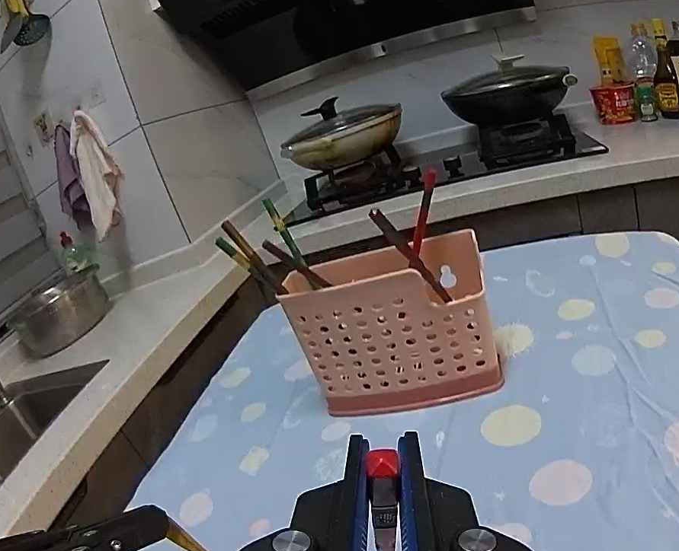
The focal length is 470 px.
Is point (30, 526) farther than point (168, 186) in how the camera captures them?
No

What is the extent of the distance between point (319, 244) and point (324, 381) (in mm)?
523

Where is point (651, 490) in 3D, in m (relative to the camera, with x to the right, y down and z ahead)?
(0.219, 0.147, 0.255)

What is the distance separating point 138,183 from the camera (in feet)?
3.330

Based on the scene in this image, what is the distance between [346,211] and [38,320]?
72.6 cm

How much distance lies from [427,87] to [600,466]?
4.081 ft

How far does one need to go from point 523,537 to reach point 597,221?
2.333ft

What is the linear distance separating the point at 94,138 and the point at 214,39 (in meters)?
0.470

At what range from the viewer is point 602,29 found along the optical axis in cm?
109.4

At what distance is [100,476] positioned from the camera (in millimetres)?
529

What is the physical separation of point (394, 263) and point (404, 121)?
103.8cm

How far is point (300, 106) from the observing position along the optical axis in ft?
4.706

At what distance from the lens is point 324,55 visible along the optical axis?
4.191 ft

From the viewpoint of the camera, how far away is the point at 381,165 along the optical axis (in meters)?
1.181

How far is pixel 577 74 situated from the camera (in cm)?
117.6

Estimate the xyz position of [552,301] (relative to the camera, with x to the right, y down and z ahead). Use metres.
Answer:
(0.254, 0.027, 0.527)

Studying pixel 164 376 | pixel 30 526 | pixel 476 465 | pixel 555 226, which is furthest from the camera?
pixel 555 226

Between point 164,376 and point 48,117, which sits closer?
point 164,376

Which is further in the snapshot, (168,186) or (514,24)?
(514,24)

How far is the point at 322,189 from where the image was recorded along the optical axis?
1.220m

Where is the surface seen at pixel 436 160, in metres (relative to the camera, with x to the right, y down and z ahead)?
(0.248, -0.307, 1.203)

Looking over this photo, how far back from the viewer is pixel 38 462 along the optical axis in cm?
48.3

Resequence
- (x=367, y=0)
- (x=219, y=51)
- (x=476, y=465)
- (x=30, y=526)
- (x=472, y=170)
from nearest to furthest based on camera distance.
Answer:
(x=476, y=465) → (x=30, y=526) → (x=472, y=170) → (x=367, y=0) → (x=219, y=51)
